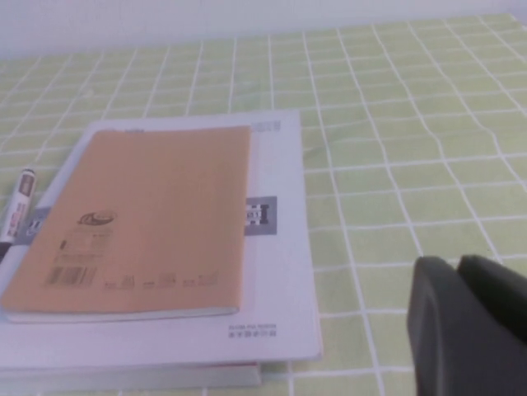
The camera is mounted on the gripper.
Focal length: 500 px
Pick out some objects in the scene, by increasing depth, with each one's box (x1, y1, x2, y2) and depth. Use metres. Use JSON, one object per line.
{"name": "white book", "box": [0, 363, 261, 395], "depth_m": 0.274}
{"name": "white book", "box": [0, 111, 322, 370], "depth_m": 0.285}
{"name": "brown notebook", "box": [0, 126, 250, 322], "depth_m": 0.351}
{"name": "white marker pen", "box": [0, 169, 36, 260], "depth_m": 0.413}

